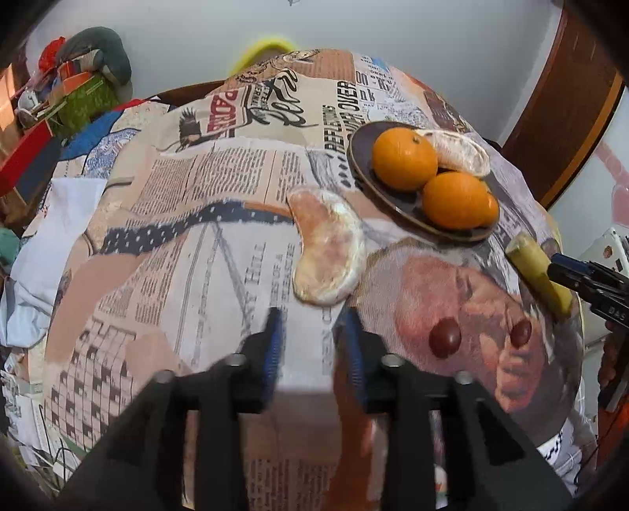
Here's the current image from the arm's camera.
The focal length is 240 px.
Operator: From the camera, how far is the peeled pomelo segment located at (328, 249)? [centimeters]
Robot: 16.1 centimeters
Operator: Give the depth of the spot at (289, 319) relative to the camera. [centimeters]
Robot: 13.7 centimeters
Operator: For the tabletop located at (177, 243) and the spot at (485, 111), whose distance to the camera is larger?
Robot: The spot at (485, 111)
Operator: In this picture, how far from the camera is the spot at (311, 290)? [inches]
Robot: 5.8 inches
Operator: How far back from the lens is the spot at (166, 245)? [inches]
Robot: 6.3 inches
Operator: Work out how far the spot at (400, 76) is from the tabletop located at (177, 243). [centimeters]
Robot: 68.4 centimeters
